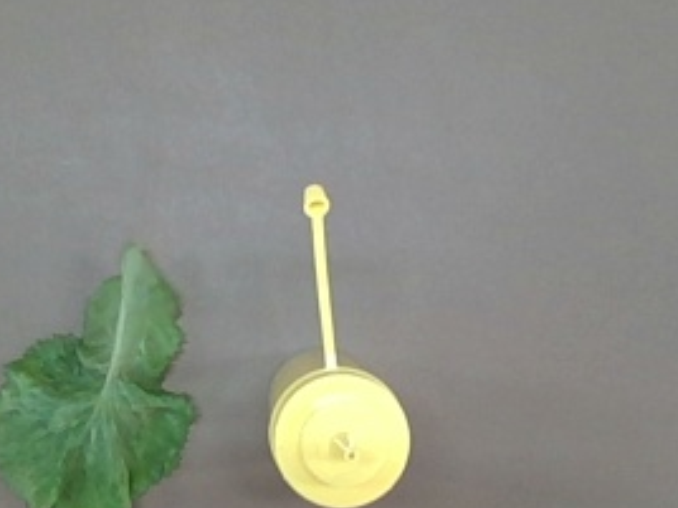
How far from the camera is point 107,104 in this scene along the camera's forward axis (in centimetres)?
59.2

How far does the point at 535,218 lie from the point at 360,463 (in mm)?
245

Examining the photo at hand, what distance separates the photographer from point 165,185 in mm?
593

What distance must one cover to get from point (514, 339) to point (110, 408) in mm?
248

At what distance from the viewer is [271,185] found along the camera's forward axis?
23.57 inches

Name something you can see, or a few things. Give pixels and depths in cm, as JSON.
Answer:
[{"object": "lettuce leaf", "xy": [97, 408], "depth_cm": 56.6}, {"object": "yellow squeeze bottle", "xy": [337, 430], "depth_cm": 42.1}]

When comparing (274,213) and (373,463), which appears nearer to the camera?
(373,463)

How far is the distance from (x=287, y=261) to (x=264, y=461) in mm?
123

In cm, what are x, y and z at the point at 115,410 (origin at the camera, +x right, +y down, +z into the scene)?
(-13.3, 9.3, 56.7)

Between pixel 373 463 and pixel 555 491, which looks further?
pixel 555 491

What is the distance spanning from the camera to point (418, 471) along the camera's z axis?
59.9cm

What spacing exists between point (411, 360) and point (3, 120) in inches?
11.30

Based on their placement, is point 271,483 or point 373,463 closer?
point 373,463

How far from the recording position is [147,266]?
59.0 cm

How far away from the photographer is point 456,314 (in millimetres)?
604

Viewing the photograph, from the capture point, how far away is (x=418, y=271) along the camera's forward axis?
0.604 metres

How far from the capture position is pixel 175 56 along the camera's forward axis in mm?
597

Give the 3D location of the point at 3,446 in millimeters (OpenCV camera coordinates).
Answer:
(-202, 116, 569)
